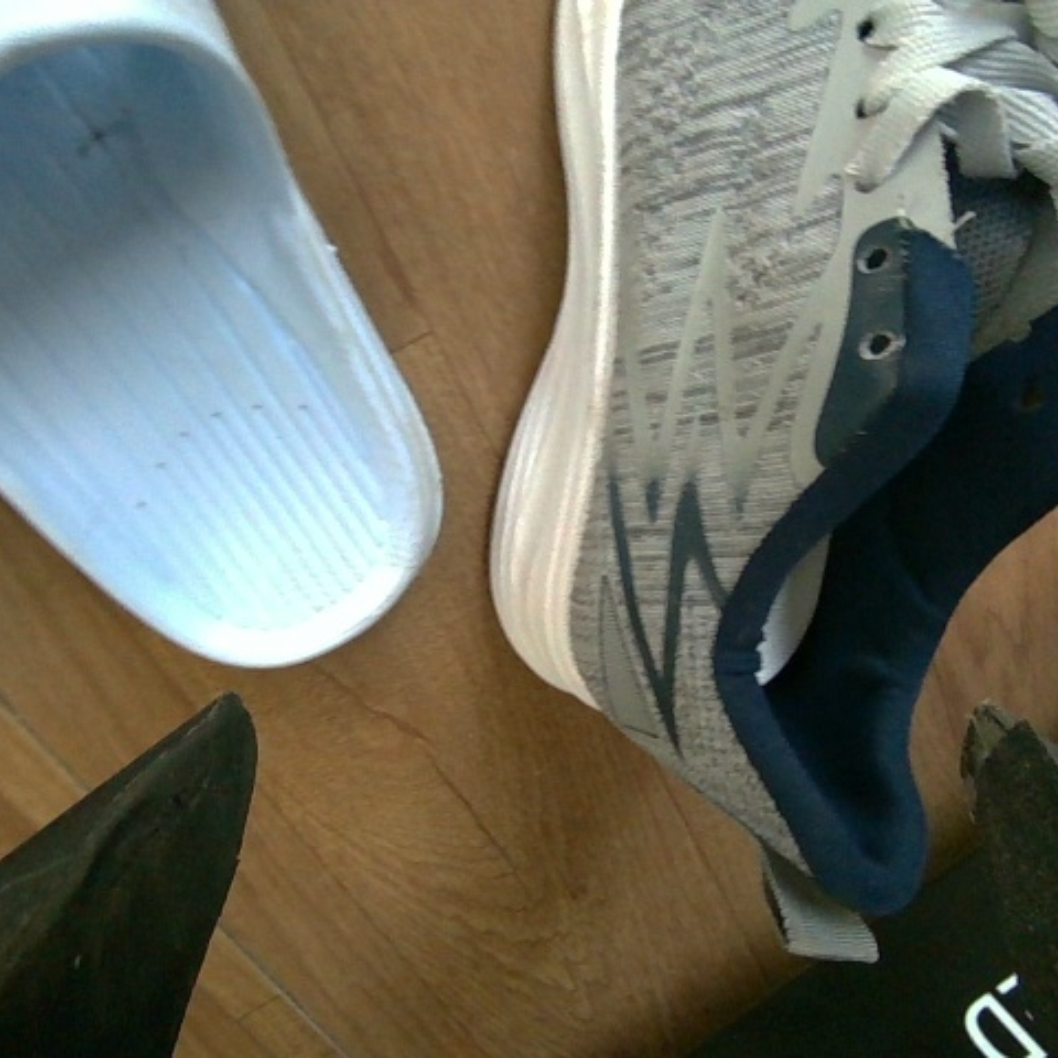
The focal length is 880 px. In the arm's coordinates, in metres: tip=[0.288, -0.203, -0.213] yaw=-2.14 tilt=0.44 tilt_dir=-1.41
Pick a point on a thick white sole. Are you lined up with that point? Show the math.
Thick white sole: at (556, 486)
Where the gripper would land: (401, 521)
Gap right in the image ≈ 0.035 m
Gap up in the image ≈ 0.009 m
Image right, in the arm's axes = (cos(yaw), sin(yaw)) = (cos(-2.14), sin(-2.14)) = (-0.539, -0.842)
Image up, in the arm's axes = (-sin(yaw), cos(yaw)) = (0.842, -0.539)
Move = gap right * image right + gap up * image up = 0.035 * (-0.539, -0.842) + 0.009 * (0.842, -0.539) = (-0.011, -0.034) m
Target = tip + move = (0.288, -0.203) + (-0.011, -0.034) = (0.277, -0.237) m
Length of the move = sqrt((-0.011)^2 + (-0.034)^2) = 0.036 m
Lined up (within 0.02 m)? 0.036 >= 0.02, so no
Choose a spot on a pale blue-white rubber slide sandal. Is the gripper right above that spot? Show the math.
Pale blue-white rubber slide sandal: at (131, 375)
Where the gripper would land: (401, 521)
Gap right in the image ≈ -0.056 m
Gap up in the image ≈ 0.033 m
Image right, in the arm's axes = (cos(yaw), sin(yaw)) = (cos(-2.14), sin(-2.14)) = (-0.539, -0.842)
Image up, in the arm's axes = (-sin(yaw), cos(yaw)) = (0.842, -0.539)
Move = gap right * image right + gap up * image up = -0.056 * (-0.539, -0.842) + 0.033 * (0.842, -0.539) = (0.058, 0.029) m
Target = tip + move = (0.288, -0.203) + (0.058, 0.029) = (0.346, -0.174) m
Length of the move = sqrt(0.058^2 + 0.029^2) = 0.065 m
Lined up (within 0.02 m)? 0.065 >= 0.02, so no
